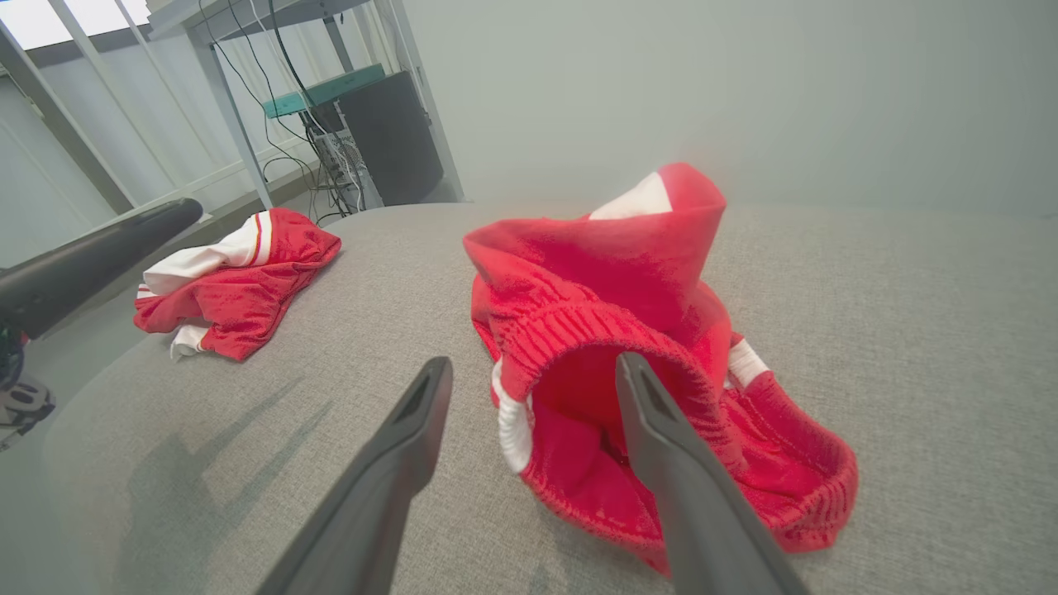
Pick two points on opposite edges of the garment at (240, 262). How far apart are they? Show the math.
True size ≈ 17.9 cm
Opposite edges: (171, 351), (283, 209)
Size in pixels = √((283 - 171)² + (351 - 209)²) = 181 px
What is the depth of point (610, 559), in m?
0.16
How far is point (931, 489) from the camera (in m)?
0.15
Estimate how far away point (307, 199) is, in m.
1.81
